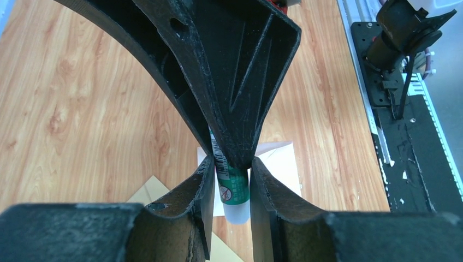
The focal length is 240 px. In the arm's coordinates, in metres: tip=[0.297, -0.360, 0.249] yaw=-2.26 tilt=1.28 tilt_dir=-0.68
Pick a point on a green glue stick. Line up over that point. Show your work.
Green glue stick: pixel (232, 177)
Where the gripper would land: (233, 160)
Error right in the image ≈ 0.000 m
Error up in the image ≈ -0.013 m
Image right, in the arm's axes = (cos(yaw), sin(yaw)) = (cos(-2.26), sin(-2.26)) = (-0.636, -0.772)
Image up, in the arm's axes = (-sin(yaw), cos(yaw)) = (0.772, -0.636)
Move = error right * image right + error up * image up = 0.000 * (-0.636, -0.772) + (-0.013) * (0.772, -0.636) = (-0.010, 0.008) m
New position = tip + move = (0.297, -0.360) + (-0.010, 0.008) = (0.287, -0.352) m
Distance to move = sqrt((-0.010)^2 + 0.008^2) = 0.013 m
Lined up to begin with (within 0.02 m)? 0.013 < 0.02, so yes
